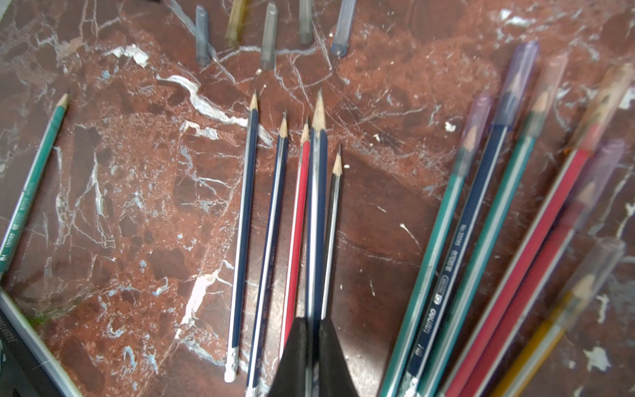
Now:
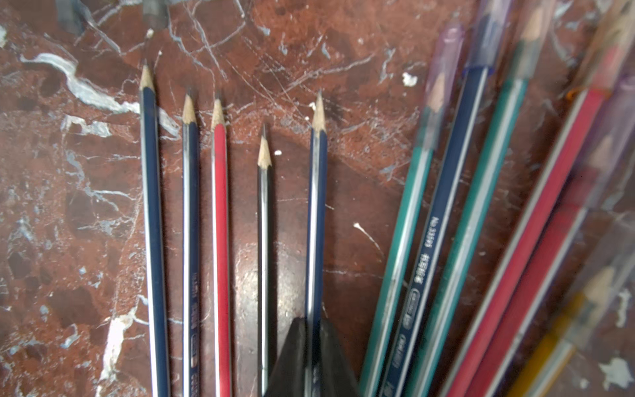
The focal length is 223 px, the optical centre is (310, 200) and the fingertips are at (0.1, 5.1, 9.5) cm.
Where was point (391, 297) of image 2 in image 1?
[427, 279]
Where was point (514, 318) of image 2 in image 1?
[517, 308]
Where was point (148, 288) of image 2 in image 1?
[235, 256]
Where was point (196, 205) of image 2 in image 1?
[280, 197]
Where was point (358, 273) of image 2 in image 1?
[400, 261]
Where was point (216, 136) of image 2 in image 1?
[303, 148]
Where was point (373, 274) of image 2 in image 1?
[412, 263]
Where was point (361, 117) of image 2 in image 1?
[412, 149]
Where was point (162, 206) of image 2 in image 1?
[253, 195]
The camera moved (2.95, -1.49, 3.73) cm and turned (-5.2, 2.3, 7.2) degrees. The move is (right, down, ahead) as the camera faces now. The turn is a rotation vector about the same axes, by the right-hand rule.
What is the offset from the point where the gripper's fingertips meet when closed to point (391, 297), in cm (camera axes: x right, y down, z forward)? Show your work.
Same point in image 1: (427, 279)
Lens distortion: small
Corrected for the turn = (427, 279) rotated by (5.2, -2.3, -7.2) degrees = (420, 242)
Disparity in y = 242 − 297 = -55 px
Pixels from centre = 242 − 200 = 42 px
Depth = (focal length × move down − pixels from centre × move ahead) / disparity = (223 × (-1.49) − 42 × 3.73) / (-55) = (-332.27 − 156.66) / (-55) = -488.93 / (-55) = 8.9 cm
Right of the camera ≈ 3.2 cm
Down from the camera ≈ 3.6 cm
From the fingertips = (right, down, depth) − fingertips = (3.2, 3.6, 8.9) − (0.1, 5.1, 9.5) = (3.1, -1.5, -0.6) cm
Is that point where the fingertips would close? maybe
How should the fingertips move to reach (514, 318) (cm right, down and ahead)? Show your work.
Same point in image 1: (517, 308)
Lens distortion: small
Corrected for the turn = (517, 308) rotated by (5.2, -2.3, -7.2) degrees = (504, 257)
Disparity in y = 257 − 318 = -61 px
Pixels from centre = 257 − 200 = 57 px
Depth = (focal length × move down − pixels from centre × move ahead) / disparity = (223 × (-1.49) − 57 × 3.73) / (-61) = (-332.27 − 212.61) / (-61) = -544.88 / (-61) = 8.9 cm
Right of the camera ≈ 8.2 cm
Down from the camera ≈ 4.4 cm
From the fingertips = (right, down, depth) − fingertips = (8.2, 4.4, 8.9) − (0.1, 5.1, 9.5) = (8.1, -0.7, -0.6) cm
Is that point where the fingertips would close? no
